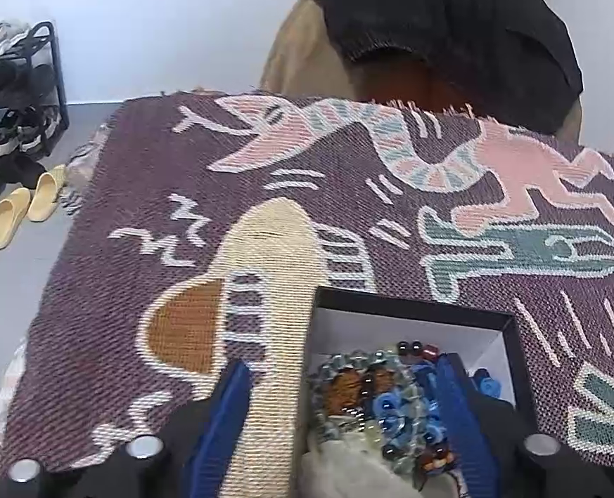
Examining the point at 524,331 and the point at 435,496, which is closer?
the point at 435,496

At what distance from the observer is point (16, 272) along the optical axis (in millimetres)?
1115

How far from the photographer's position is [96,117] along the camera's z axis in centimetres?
165.2

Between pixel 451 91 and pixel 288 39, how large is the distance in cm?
25.4

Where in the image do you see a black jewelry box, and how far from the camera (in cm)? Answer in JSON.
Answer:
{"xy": [506, 326], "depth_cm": 20.2}

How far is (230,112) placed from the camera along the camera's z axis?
0.38 metres

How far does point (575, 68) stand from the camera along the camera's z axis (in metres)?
0.58

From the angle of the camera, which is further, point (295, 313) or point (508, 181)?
point (508, 181)

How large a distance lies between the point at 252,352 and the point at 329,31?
1.464ft

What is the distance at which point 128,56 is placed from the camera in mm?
1501

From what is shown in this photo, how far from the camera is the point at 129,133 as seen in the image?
0.35 m

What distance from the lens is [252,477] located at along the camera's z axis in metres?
0.19

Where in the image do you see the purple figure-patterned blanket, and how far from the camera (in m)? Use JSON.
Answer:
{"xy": [484, 219], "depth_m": 0.348}

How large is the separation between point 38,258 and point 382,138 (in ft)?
3.93

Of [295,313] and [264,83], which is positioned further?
[264,83]

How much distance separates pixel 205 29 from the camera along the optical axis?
146.9cm

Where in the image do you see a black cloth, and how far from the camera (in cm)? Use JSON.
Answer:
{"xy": [442, 24], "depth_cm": 54.1}

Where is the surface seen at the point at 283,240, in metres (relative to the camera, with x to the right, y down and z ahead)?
(-0.017, -0.006, 0.300)

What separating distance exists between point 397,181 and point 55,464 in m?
0.33

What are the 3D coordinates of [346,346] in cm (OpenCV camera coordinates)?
(2.0, 5.1, 22.2)
